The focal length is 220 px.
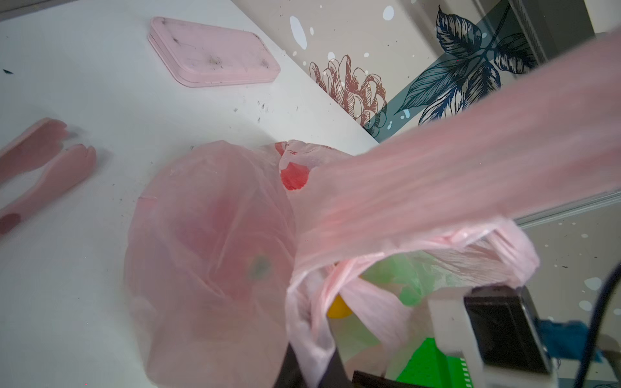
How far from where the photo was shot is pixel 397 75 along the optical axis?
1.798ft

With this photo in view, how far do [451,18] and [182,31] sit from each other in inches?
20.35

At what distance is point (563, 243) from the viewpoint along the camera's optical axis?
68.0cm

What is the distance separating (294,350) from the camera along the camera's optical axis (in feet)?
0.22

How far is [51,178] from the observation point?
0.16 metres

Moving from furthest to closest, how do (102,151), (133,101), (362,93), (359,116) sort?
(359,116), (362,93), (133,101), (102,151)

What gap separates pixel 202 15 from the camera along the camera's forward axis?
0.39 metres

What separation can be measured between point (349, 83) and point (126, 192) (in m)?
0.53

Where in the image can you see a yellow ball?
[337, 307]

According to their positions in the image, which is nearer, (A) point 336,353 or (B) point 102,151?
(A) point 336,353

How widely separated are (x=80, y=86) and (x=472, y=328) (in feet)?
1.23

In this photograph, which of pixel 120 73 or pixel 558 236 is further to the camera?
pixel 558 236

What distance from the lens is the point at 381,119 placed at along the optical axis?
0.63m

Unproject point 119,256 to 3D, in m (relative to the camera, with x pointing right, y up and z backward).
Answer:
(-0.163, -0.055, -0.188)

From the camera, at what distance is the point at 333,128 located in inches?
20.62

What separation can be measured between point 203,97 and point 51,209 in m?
0.21

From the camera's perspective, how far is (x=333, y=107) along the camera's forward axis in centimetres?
57.0

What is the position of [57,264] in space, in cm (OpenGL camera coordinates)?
(-19.0, -5.3, -16.4)
